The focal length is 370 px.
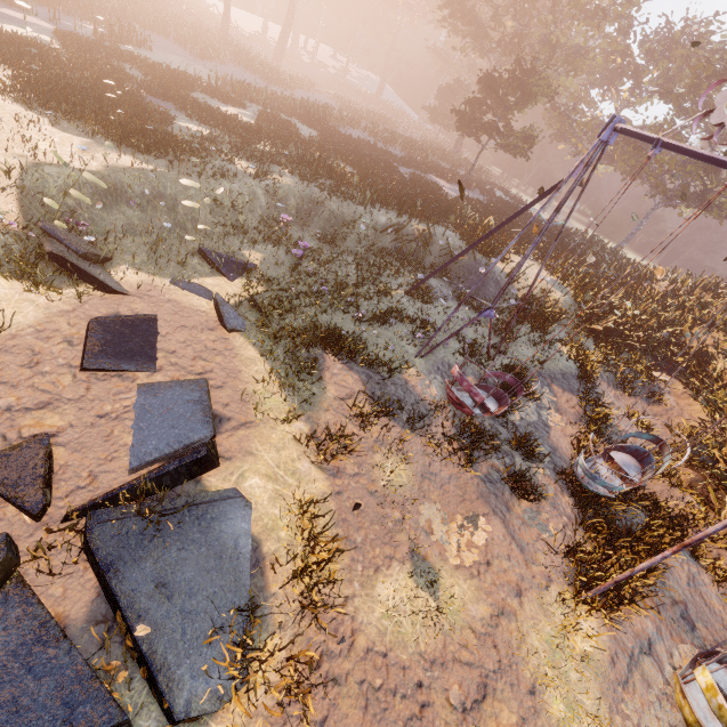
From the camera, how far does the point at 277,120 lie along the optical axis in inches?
852

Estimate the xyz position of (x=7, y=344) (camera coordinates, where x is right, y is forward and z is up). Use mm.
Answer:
(-5647, 5786, 310)

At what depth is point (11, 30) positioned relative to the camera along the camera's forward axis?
1497 centimetres

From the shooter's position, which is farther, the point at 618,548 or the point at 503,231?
the point at 503,231

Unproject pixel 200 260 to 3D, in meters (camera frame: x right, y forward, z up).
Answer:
(-4.31, 9.64, 2.72)

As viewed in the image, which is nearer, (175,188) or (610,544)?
(610,544)

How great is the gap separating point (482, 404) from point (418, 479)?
11.2 feet

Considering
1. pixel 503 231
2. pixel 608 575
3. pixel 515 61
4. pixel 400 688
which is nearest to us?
pixel 400 688

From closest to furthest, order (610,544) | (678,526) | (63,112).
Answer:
1. (610,544)
2. (678,526)
3. (63,112)

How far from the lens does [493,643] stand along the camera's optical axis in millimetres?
5041

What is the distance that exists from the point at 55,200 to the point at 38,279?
103 inches

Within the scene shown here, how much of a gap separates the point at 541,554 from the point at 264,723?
16.8 ft

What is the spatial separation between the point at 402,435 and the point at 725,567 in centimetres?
779

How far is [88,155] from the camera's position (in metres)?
9.57

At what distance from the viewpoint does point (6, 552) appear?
378cm

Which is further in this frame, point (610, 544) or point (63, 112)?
point (63, 112)

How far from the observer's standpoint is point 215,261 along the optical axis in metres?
9.54

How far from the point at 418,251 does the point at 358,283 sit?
19.5 feet

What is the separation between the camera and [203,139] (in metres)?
13.7

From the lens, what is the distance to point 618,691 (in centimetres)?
515

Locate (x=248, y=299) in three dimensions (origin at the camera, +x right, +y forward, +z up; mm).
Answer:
(-2816, 8928, 1566)

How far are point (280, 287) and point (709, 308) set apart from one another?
22296 mm

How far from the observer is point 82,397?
18.3 ft
